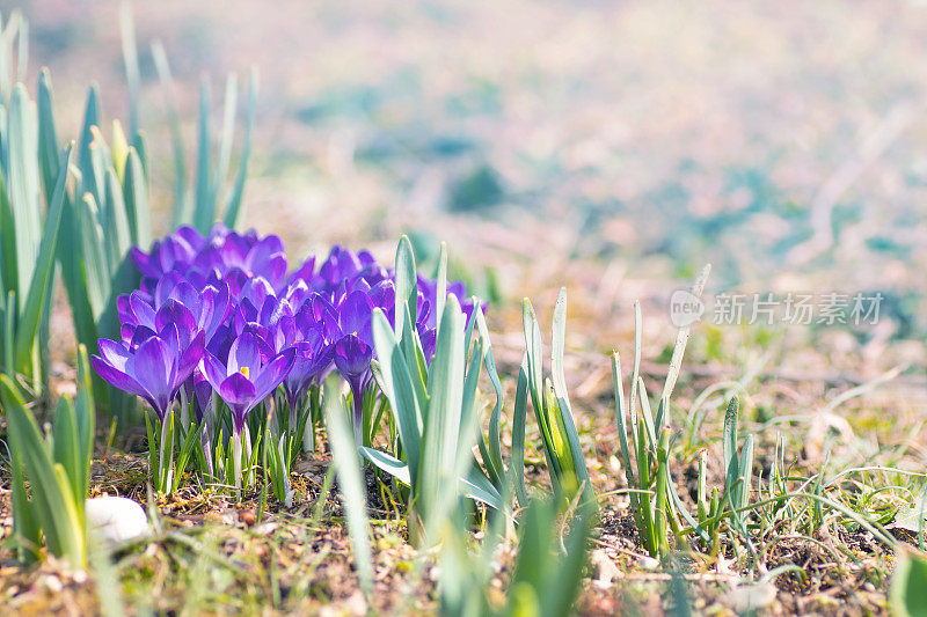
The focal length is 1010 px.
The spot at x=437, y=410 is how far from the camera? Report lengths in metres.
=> about 0.534 m
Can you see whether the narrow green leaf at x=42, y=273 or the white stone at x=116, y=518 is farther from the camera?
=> the narrow green leaf
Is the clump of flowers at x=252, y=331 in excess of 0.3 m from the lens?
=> yes
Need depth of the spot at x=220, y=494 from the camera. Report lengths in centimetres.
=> about 58.4 cm
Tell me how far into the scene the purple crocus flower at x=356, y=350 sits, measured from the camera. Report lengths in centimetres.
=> about 56.5 cm
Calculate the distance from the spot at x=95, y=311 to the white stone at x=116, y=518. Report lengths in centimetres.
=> about 21.3 cm
